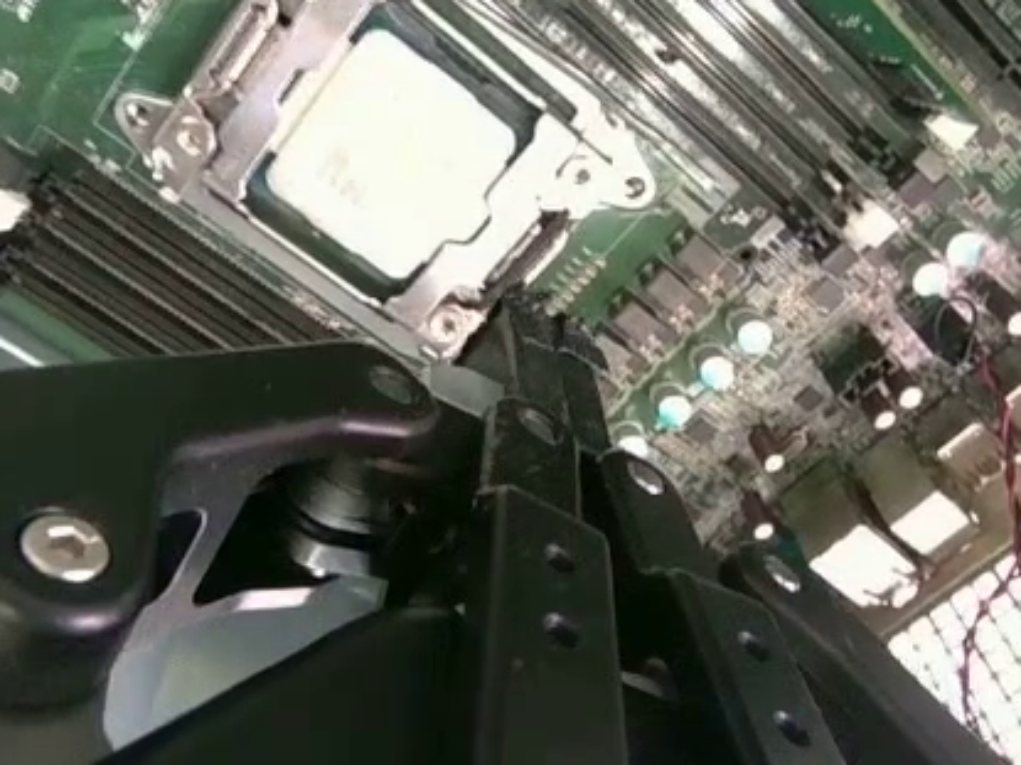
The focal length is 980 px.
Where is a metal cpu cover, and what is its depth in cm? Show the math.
Location: (311, 114)
Edge pixels: (226, 22), (567, 232)
Span in the image = sqrt((567 - 226)**2 + (232 - 22)**2) = 400 px
Real span ~ 8.3 cm
Distance = focal length * real span / span in the image = 980 * 8.3 / 400 = 20.3 cm
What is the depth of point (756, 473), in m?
0.257
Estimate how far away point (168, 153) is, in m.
0.210
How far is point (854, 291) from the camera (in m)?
0.230
